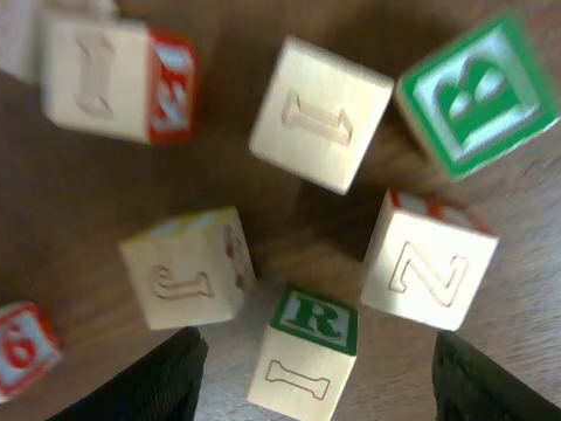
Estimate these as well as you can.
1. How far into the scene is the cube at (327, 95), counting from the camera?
The cube at (327, 95) sits about 98 mm away.
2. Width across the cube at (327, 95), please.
Something like 30 mm.
